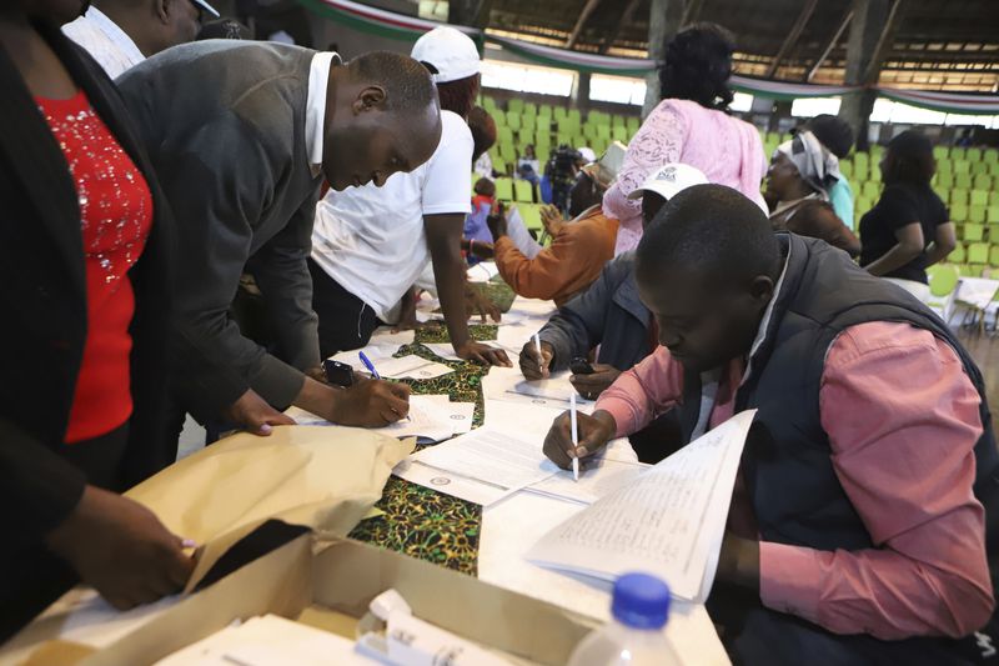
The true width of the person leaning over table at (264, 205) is 45 cm.
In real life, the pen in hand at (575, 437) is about 15 cm long.
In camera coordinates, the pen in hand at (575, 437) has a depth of 145 cm.
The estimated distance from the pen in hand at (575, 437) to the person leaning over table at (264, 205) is 69 cm.
